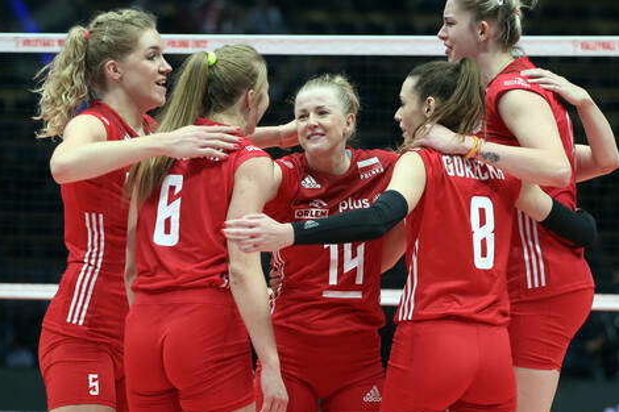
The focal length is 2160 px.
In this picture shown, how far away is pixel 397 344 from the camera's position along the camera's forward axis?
853 cm

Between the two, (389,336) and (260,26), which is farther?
(260,26)

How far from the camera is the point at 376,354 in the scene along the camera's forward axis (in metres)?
9.28

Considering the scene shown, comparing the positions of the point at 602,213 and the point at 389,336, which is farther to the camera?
the point at 602,213

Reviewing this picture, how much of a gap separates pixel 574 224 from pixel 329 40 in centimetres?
390

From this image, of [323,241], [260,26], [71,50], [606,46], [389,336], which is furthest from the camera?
[260,26]

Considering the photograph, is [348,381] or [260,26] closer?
[348,381]

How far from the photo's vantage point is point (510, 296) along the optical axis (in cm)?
915

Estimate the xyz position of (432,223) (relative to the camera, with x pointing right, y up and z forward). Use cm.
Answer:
(48, -7, 841)

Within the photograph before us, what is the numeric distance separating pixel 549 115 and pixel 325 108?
1.03 m

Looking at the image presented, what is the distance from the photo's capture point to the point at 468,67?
8.95 m

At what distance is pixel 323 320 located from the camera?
9.03 meters

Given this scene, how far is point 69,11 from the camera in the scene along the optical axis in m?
35.6

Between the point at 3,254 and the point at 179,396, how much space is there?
692 inches

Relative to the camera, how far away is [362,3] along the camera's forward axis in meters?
34.1

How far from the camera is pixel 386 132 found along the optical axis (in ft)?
82.2

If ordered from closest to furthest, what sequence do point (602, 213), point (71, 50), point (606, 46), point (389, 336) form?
point (71, 50)
point (606, 46)
point (389, 336)
point (602, 213)

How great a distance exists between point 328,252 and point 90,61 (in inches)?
55.5

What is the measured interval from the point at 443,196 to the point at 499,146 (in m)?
0.29

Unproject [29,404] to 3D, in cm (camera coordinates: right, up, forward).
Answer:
(-217, -154, 1677)

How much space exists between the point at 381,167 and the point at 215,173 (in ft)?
4.65

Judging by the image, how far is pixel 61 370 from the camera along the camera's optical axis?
28.8 feet

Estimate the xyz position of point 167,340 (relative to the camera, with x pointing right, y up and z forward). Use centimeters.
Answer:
(-52, -50, 797)
